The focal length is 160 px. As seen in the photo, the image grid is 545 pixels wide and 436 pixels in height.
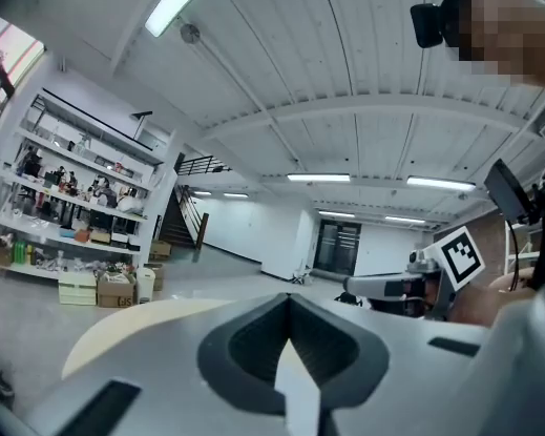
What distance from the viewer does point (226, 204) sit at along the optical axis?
594.4cm

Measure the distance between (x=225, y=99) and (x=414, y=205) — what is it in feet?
17.212

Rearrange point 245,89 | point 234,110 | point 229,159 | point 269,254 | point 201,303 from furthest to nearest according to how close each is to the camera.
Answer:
point 269,254, point 229,159, point 234,110, point 245,89, point 201,303

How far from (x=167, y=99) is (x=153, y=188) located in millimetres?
1547

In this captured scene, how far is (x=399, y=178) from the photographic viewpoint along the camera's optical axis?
265.9cm

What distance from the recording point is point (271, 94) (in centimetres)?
173.4

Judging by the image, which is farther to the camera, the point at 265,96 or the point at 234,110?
the point at 234,110

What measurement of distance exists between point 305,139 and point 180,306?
8.962 feet

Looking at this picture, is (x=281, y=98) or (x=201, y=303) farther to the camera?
(x=281, y=98)

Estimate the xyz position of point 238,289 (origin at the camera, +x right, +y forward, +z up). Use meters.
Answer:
(-0.750, 3.282, -1.553)

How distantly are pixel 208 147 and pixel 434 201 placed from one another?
5.661 m

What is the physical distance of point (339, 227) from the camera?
5.338 m

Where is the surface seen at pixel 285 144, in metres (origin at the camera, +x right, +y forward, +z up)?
(0.216, 2.774, 1.372)

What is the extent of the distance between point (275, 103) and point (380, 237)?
525.9cm

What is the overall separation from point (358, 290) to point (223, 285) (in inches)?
140.55

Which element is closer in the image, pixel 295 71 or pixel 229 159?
pixel 295 71

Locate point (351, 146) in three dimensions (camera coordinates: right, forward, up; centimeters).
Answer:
(129.6, 230.6, 120.5)

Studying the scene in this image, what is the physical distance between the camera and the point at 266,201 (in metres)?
5.275

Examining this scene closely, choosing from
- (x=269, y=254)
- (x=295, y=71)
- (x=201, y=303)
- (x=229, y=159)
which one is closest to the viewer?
(x=201, y=303)

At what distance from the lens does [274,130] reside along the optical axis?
2461 millimetres

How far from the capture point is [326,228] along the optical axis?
5539 mm

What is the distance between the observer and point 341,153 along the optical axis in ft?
8.471

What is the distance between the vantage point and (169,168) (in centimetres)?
246.1
